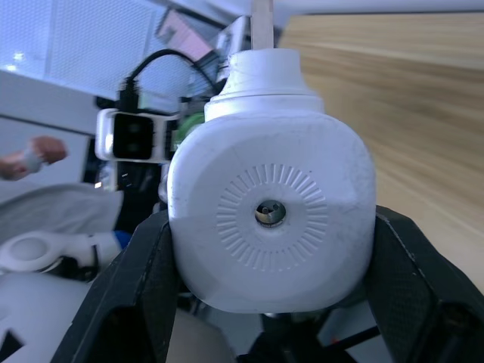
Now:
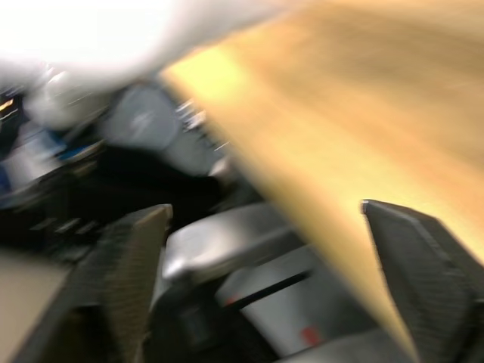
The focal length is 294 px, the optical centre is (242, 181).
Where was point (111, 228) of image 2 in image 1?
on the gripper
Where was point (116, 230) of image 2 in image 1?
on the gripper
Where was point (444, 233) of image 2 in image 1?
on the gripper
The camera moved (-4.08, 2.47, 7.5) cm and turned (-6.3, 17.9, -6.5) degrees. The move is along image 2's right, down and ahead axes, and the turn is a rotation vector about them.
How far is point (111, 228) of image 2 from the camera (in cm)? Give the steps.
Match in image 1: it moves with the camera, so can't triangulate
Depth ≈ 7.9 cm
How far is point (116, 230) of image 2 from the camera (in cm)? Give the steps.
Match in image 1: it moves with the camera, so can't triangulate
Depth ≈ 7.7 cm
